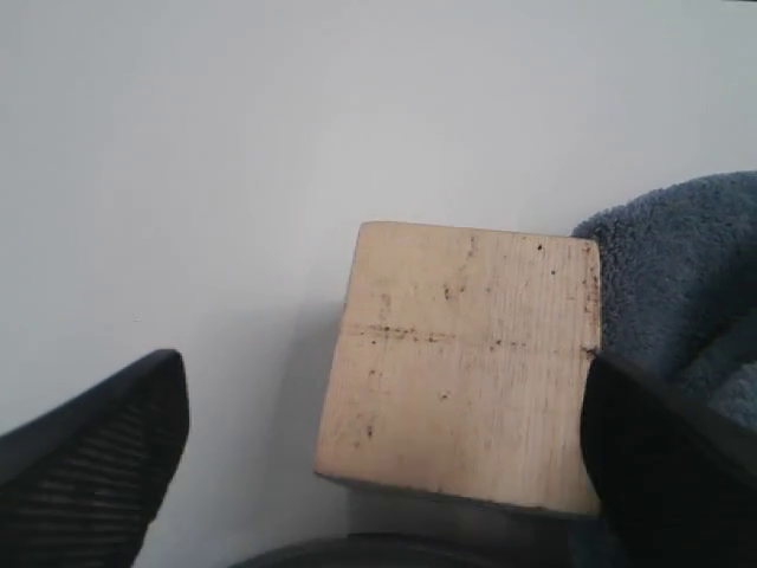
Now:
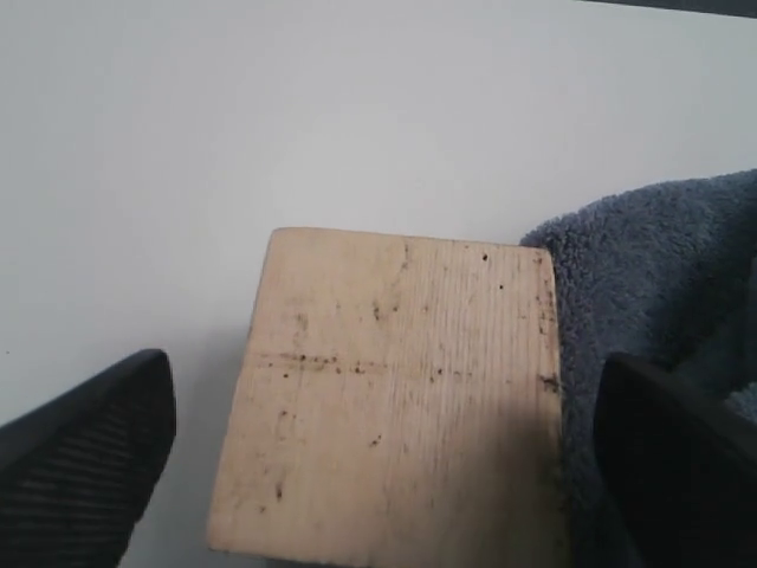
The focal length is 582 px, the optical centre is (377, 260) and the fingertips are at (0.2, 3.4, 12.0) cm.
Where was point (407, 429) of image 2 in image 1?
[471, 387]
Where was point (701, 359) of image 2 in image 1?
[734, 335]
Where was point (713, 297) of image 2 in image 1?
[750, 281]
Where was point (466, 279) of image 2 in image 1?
[523, 266]
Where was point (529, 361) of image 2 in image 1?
[574, 335]
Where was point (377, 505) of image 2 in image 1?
[446, 445]
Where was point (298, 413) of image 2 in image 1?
[384, 372]
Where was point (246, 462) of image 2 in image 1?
[344, 408]
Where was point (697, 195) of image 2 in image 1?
[740, 188]
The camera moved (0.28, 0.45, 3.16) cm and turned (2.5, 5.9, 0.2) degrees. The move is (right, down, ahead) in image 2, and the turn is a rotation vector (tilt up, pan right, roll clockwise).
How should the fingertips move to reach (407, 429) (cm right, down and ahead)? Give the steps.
Match in image 1: (471, 387)
Lens distortion: small
Without the rotation = (471, 387) rotated by (-2.5, -5.9, -0.2) degrees = (411, 412)
Parallax in y = 412 − 429 = -17 px
Pixels from centre = 412 − 260 = 152 px
Depth = (focal length × move down − pixels from centre × move ahead) / parallax = (582 × 0.45 − 152 × 3.16) / (-17) = (261.9 − 480.32) / (-17) = -218.42 / (-17) = 12.8 cm
Right of the camera = (x − centre x) × depth / focal length = (407 − 377) × 12.8 / 582 = 0.7 cm
Down from the camera = (y − centre y) × depth / focal length = (429 − 260) × 12.8 / 582 = 3.7 cm
From the fingertips = (right, down, depth) − fingertips = (0.7, 3.7, 12.8) − (0.2, 3.4, 12.0) = (0.5, 0.3, 0.8) cm
Between the fingers? maybe
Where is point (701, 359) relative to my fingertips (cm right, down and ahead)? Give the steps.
Match in image 1: (734, 335)
Lens distortion: small
Without the rotation = (734, 335) rotated by (-2.5, -5.9, -0.2) degrees = (658, 355)
Parallax in x = 658 − 701 = -43 px
Pixels from centre = 658 − 377 = 281 px
Depth = (focal length × move right − pixels from centre × move ahead) / parallax = (582 × 0.28 − 281 × 3.16) / (-43) = (162.96 − 887.96) / (-43) = -725 / (-43) = 16.9 cm
Right of the camera = (x − centre x) × depth / focal length = (701 − 377) × 16.9 / 582 = 9.4 cm
Down from the camera = (y − centre y) × depth / focal length = (359 − 260) × 16.9 / 582 = 2.9 cm
From the fingertips = (right, down, depth) − fingertips = (9.4, 2.9, 16.9) − (0.2, 3.4, 12.0) = (9.2, -0.5, 4.9) cm
Between the fingers? no
